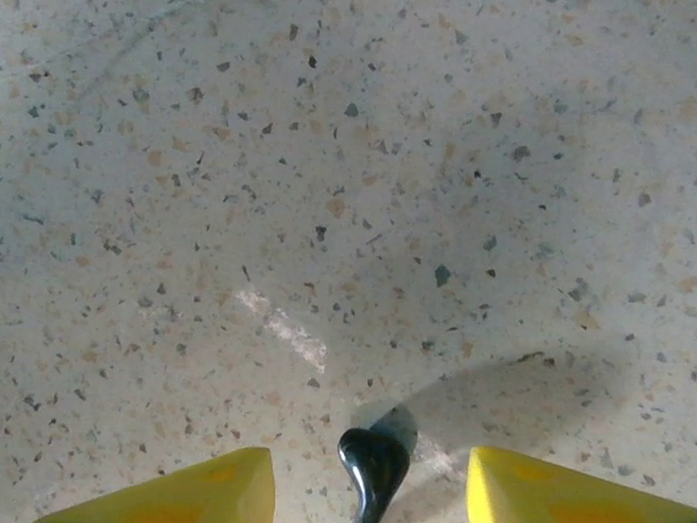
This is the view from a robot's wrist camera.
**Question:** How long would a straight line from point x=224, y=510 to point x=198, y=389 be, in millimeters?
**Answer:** 68 millimeters

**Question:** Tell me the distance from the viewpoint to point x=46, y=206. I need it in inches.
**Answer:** 5.3 inches

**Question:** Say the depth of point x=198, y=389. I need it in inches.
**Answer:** 5.2 inches

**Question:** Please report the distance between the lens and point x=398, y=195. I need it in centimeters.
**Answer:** 10.8 centimeters

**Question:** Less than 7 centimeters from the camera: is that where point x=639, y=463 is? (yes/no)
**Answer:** no

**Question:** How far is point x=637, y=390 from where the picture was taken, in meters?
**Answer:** 0.101 meters

